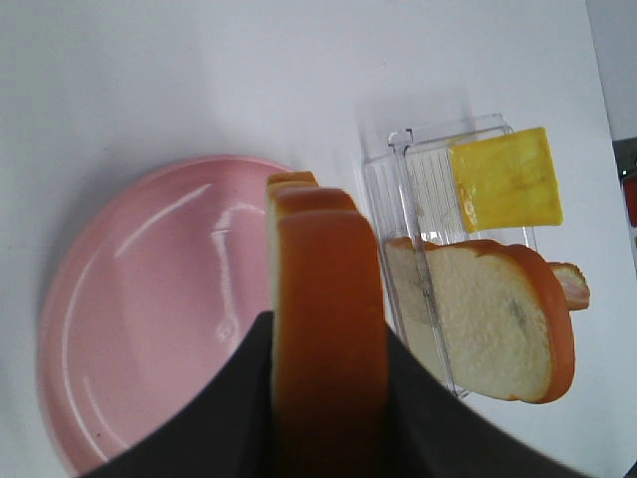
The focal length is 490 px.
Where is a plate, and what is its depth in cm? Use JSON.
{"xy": [157, 291], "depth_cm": 28.2}
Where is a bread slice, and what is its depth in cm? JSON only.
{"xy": [330, 378], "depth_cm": 7.8}
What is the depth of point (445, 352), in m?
0.347
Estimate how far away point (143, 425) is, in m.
0.271
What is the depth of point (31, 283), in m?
0.254
